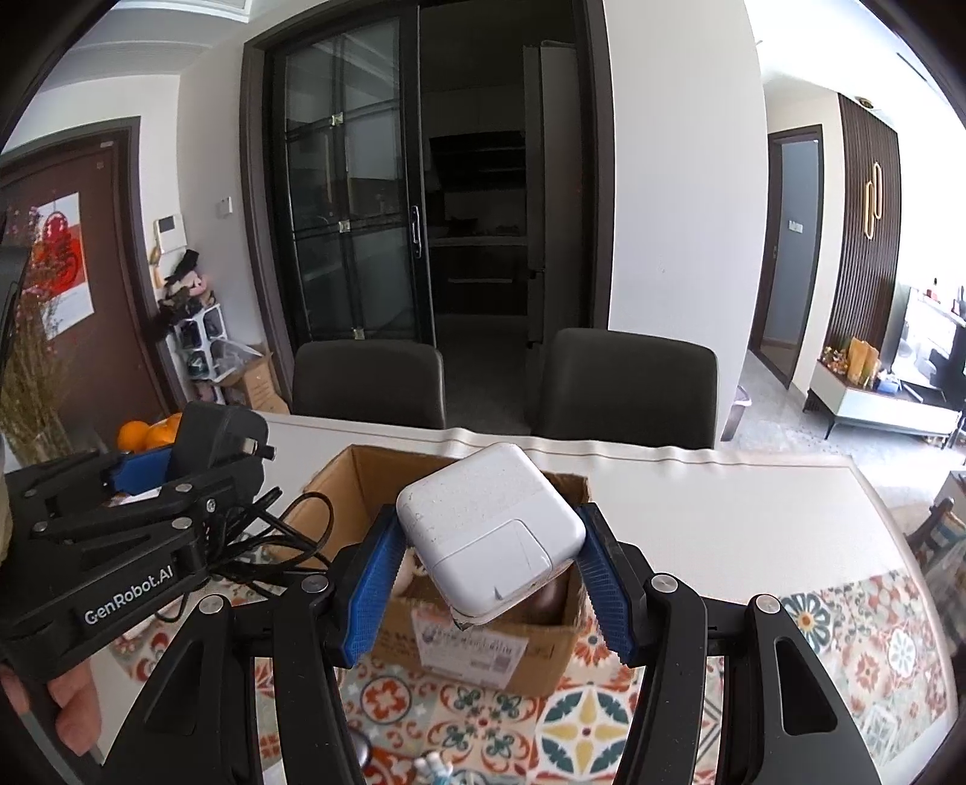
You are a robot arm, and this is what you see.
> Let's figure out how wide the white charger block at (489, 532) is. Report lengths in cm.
It measures about 4.3 cm.
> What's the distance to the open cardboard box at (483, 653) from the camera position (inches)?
It's about 8.6 in away.
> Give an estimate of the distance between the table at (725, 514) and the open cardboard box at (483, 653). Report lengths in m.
Best guess: 0.405 m.
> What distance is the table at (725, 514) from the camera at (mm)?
About 439 mm from the camera.
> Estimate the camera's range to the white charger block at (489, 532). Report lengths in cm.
Depth: 9.6 cm.
